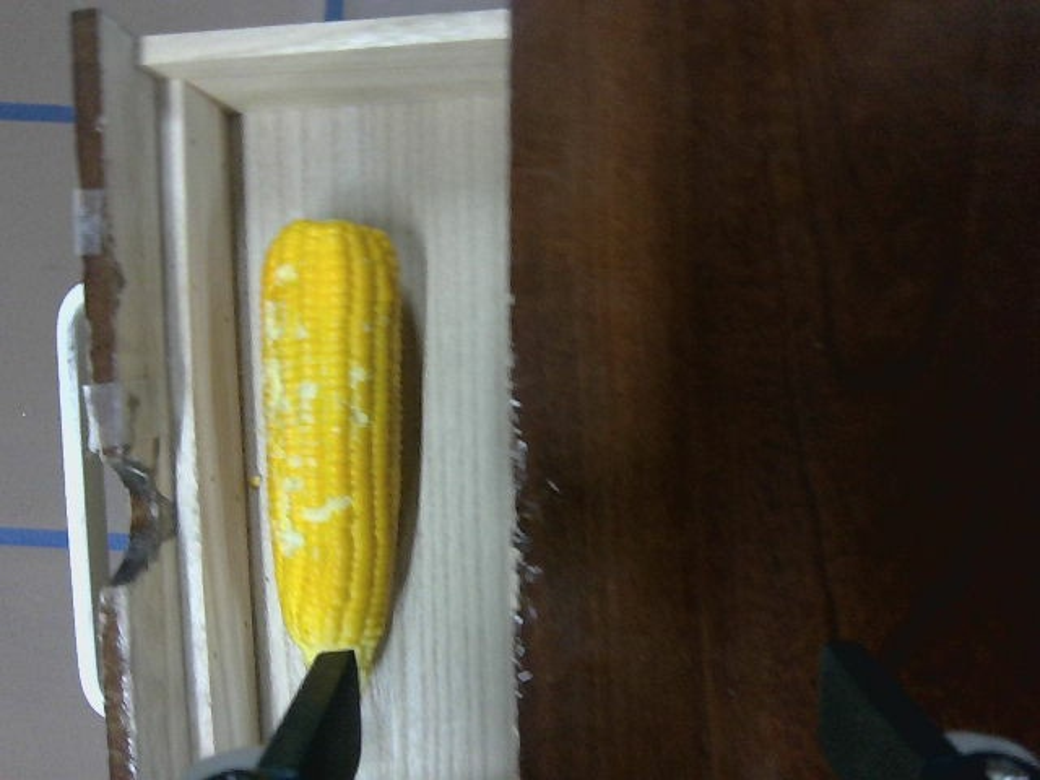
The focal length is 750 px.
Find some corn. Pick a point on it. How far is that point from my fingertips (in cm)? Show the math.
Where the fingertips would meet: at (582, 663), depth ~ 16.0 cm
Corn: at (330, 301), depth ~ 26.2 cm
Forward = object depth - fingertip depth = 26.2 - 16.0 = 10.2 cm
Right of the fingertips ~ -8.0 cm
Down from the fingertips ~ -8.9 cm
Distance = sqrt(forward**2 + right**2 + down**2) = sqrt(10.2**2 + (-8.0)**2 + (-8.9)**2) = 15.7 cm
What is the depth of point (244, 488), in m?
0.308
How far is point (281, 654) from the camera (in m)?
0.316
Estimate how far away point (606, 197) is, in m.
0.213
